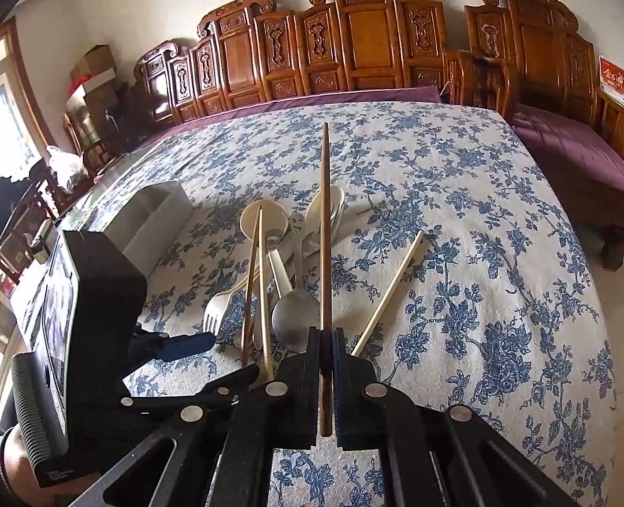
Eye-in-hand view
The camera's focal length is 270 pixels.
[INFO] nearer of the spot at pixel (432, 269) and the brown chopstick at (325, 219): The brown chopstick at (325, 219)
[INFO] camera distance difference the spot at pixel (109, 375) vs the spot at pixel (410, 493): 3.8 centimeters
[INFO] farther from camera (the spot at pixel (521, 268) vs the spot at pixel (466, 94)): The spot at pixel (466, 94)
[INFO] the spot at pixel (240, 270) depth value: 28.4 centimeters
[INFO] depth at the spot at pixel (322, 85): 115.4 centimeters
